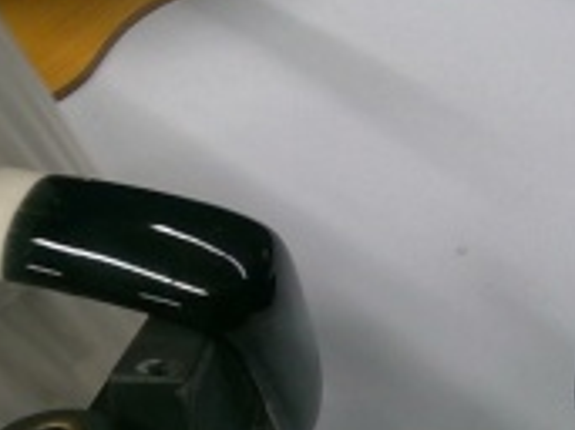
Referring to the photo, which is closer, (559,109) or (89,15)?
(559,109)

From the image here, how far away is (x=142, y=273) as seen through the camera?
0.077m

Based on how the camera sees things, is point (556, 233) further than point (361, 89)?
No

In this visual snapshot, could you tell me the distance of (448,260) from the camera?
16.2 centimetres

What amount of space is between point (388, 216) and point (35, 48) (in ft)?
0.380

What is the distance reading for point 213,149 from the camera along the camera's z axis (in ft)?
0.626

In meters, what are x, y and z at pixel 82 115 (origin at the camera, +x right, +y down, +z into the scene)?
(-0.055, -0.027, 0.204)

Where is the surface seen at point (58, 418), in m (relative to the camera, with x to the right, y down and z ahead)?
(-0.022, 0.019, 0.071)

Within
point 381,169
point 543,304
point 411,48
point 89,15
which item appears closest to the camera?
point 543,304

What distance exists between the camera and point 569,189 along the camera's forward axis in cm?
16.6

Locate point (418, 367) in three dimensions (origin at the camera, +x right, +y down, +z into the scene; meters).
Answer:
(0.027, 0.032, 0.149)

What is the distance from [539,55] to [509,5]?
0.021 meters

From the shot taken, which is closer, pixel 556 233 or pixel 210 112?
pixel 556 233

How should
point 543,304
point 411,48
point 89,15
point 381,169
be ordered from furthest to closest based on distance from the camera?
1. point 89,15
2. point 411,48
3. point 381,169
4. point 543,304

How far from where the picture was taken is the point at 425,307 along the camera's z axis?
0.156 meters

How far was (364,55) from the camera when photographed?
200mm

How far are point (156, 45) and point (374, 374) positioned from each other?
4.67 inches

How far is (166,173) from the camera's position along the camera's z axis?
0.620 feet

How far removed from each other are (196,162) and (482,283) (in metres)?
0.078

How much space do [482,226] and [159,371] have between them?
0.109 metres

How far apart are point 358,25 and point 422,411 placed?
113 millimetres

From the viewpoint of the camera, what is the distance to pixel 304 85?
0.198 metres

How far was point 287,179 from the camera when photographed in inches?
7.15
